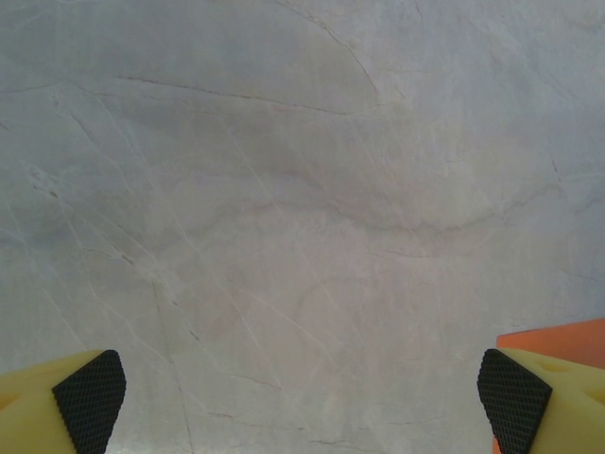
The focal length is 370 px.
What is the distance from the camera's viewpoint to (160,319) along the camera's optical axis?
13.9 centimetres

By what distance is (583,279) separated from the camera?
0.923 ft

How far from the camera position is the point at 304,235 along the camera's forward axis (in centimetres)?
16.7

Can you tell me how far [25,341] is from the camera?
0.393 ft

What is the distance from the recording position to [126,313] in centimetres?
13.3

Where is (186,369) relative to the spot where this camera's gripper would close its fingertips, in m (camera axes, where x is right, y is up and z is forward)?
(-0.044, -0.020, 0.051)

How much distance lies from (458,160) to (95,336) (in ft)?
0.652

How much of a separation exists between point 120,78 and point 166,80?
0.016 metres

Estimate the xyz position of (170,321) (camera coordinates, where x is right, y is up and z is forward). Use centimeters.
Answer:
(-4.8, -3.5, 14.1)

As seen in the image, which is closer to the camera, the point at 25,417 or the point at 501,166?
the point at 25,417

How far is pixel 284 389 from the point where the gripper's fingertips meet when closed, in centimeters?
8.0

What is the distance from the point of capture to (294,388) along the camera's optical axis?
0.546 feet

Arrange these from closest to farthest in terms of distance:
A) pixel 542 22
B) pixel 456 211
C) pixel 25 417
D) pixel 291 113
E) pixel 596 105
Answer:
pixel 25 417, pixel 291 113, pixel 456 211, pixel 542 22, pixel 596 105

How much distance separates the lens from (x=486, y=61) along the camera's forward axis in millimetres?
222

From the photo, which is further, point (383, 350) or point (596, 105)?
point (596, 105)

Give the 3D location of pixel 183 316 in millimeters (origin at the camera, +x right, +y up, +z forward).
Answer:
(-44, -34, 143)

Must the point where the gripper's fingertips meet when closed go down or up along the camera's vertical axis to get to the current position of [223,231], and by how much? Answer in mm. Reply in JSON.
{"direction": "up", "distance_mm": 34}

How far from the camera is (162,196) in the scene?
0.138 meters

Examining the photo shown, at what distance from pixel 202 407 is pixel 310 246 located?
0.262 ft

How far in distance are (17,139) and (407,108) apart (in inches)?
6.66

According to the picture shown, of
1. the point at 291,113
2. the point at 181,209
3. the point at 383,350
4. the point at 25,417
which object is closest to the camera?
the point at 25,417

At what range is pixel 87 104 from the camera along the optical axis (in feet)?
0.412

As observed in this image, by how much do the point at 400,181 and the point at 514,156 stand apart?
0.100m

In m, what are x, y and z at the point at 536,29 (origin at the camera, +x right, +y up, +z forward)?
(0.159, 0.132, 0.244)

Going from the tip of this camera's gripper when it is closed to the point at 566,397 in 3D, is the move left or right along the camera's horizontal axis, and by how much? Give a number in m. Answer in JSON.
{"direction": "right", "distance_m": 0.046}

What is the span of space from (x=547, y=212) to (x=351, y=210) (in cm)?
16.9
